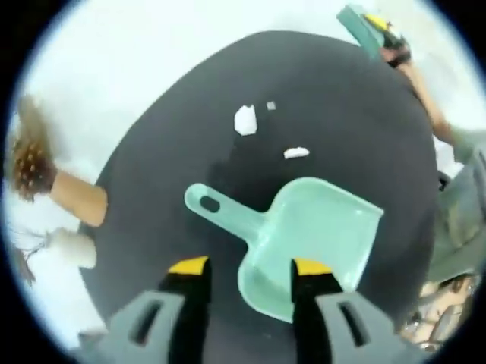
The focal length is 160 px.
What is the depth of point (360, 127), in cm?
19.0
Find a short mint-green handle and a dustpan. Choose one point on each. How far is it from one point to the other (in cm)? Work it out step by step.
Short mint-green handle: pixel (240, 220), depth ≈ 14.6 cm
Dustpan: pixel (316, 221), depth ≈ 15.4 cm
Offset across the image ≈ 7.8 cm
Depth offset = 15.4 − 14.6 = 0.8 cm
Distance = √(offset across the image² + depth offset²) = √(7.8² + 0.8²) = 7.8 cm
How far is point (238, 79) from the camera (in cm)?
29.3
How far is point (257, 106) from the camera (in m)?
0.24
